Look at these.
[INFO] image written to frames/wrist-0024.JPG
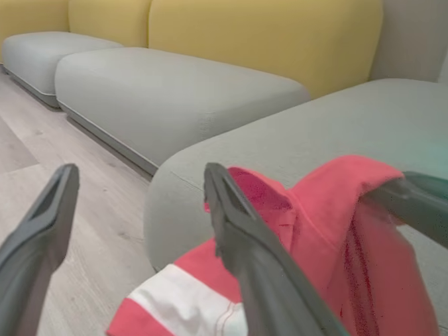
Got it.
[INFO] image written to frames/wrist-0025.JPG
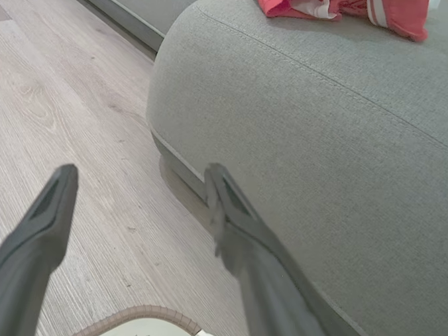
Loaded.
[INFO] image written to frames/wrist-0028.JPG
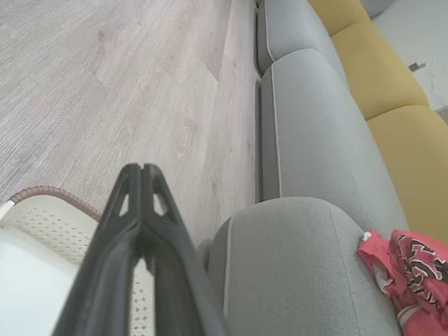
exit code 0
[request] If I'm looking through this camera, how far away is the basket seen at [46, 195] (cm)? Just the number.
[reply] 38
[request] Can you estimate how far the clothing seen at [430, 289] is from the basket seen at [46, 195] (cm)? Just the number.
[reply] 59
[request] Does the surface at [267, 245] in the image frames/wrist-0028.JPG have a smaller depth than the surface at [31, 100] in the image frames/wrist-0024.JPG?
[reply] Yes.
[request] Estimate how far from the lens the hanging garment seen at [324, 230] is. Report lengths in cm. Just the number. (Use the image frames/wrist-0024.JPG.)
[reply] 16
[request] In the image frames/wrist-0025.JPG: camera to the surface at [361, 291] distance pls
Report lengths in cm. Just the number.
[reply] 40
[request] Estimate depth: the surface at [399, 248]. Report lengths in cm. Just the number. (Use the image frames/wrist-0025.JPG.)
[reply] 36
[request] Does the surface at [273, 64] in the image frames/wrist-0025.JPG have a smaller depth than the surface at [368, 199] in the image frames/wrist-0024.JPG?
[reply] No.
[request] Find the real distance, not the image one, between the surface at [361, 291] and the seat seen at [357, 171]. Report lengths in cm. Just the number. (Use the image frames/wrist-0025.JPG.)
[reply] 14
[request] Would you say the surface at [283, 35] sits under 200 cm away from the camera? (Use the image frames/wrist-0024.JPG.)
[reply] Yes.
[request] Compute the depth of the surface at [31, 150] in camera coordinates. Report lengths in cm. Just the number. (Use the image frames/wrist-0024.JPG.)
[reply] 130
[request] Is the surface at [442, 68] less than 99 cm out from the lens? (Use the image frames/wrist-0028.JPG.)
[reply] No.
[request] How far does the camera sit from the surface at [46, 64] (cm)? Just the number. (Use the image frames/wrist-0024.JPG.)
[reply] 159
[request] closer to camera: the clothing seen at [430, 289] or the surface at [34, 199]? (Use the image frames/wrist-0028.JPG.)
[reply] surface at [34, 199]
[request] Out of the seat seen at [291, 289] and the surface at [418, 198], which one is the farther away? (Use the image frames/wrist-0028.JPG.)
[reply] surface at [418, 198]
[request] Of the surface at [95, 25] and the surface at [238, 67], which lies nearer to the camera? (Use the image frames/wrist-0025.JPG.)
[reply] surface at [238, 67]
